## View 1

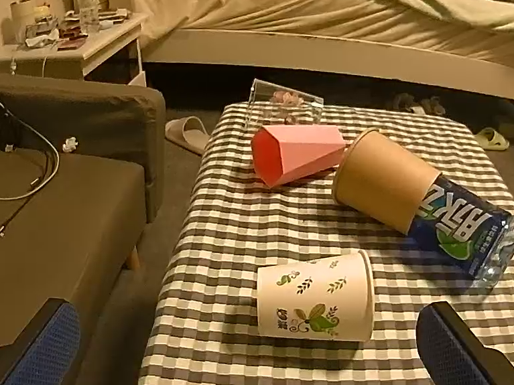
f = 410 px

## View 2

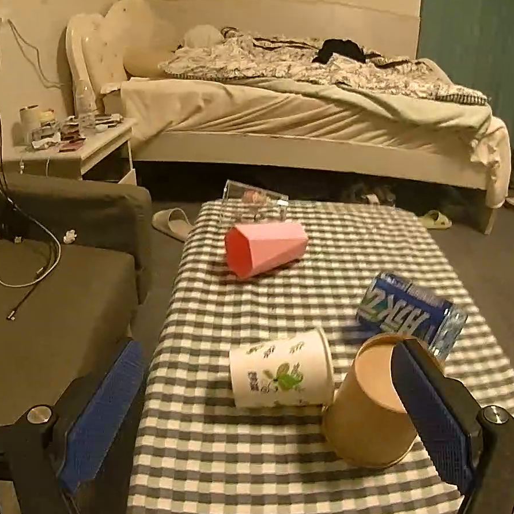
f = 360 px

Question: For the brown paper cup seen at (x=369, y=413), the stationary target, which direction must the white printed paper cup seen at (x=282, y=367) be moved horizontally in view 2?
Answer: Right.

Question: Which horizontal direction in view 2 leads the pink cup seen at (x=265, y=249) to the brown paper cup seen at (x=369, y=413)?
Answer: Right.

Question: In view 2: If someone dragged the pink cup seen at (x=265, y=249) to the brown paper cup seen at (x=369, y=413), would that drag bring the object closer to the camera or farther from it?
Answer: Closer.

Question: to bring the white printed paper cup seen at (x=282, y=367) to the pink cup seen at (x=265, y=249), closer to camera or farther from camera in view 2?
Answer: Farther.

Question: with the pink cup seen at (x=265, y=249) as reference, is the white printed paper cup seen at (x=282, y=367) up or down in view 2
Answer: Down.

